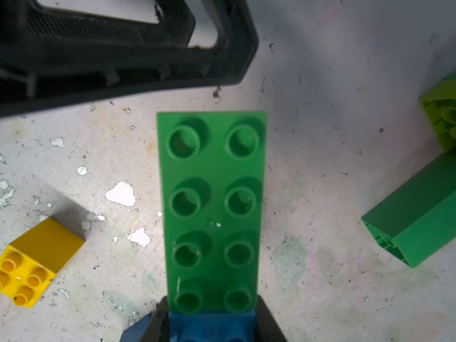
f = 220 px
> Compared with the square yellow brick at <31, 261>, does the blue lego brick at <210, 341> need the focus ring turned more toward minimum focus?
yes
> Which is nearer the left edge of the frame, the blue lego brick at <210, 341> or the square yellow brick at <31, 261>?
the square yellow brick
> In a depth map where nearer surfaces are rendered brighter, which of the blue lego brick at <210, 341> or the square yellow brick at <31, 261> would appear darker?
the square yellow brick
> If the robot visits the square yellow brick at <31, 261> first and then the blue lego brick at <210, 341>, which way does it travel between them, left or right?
right
